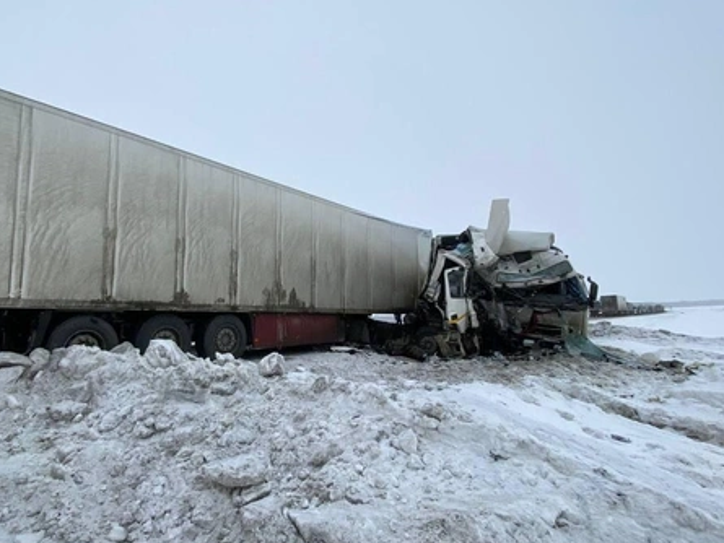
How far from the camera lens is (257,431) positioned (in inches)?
134

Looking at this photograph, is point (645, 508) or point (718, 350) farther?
point (718, 350)

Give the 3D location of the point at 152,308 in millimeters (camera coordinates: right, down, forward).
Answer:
(-3443, 608, 6924)

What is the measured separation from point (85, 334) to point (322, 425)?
4690 millimetres

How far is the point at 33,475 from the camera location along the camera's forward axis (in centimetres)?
281

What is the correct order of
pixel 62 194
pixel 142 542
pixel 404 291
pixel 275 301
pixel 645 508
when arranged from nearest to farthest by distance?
pixel 142 542
pixel 645 508
pixel 62 194
pixel 275 301
pixel 404 291

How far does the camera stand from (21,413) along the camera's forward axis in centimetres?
368

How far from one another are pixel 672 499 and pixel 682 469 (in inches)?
37.3

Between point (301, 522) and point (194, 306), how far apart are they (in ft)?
19.4

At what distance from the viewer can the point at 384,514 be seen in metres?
2.58

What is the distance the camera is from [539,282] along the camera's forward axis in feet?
35.9

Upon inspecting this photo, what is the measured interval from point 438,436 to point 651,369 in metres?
7.43

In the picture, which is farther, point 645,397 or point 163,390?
point 645,397

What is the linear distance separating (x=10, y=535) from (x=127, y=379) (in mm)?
1914

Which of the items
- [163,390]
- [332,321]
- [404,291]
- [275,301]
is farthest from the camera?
[404,291]

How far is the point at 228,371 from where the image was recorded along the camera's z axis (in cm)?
458

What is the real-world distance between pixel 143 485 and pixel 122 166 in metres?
5.39

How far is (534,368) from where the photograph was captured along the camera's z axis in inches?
348

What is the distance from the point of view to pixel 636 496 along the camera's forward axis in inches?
125

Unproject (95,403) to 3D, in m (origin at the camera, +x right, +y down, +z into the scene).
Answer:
(-2.47, 1.23, 3.83)

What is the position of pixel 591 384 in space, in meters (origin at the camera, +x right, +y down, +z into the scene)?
(3.57, 1.81, 7.49)

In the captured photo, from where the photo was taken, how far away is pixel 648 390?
726cm

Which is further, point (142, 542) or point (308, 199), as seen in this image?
point (308, 199)
